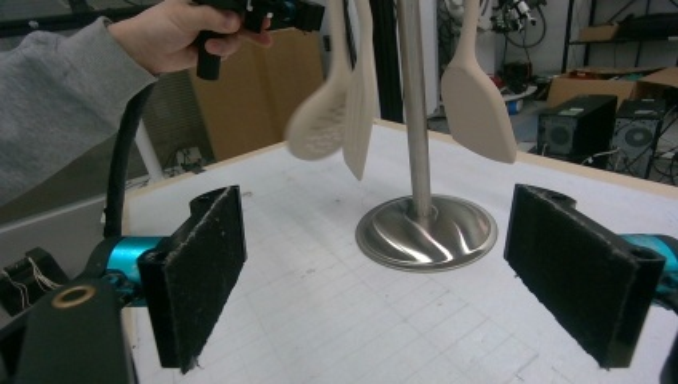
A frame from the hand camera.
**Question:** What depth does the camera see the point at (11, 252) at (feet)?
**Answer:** 6.4 ft.

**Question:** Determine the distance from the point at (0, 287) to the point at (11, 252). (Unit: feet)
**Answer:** 2.4 ft.

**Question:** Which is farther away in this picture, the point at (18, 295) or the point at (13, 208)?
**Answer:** The point at (13, 208).

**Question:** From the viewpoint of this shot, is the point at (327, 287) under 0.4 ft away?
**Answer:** No.

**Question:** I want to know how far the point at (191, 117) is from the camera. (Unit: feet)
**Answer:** 8.2 ft.

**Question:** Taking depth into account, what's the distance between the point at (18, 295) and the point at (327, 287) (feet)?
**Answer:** 5.6 ft.

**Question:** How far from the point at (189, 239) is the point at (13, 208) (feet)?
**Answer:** 10.0 ft.

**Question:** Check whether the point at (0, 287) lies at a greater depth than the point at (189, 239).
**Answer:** Yes.

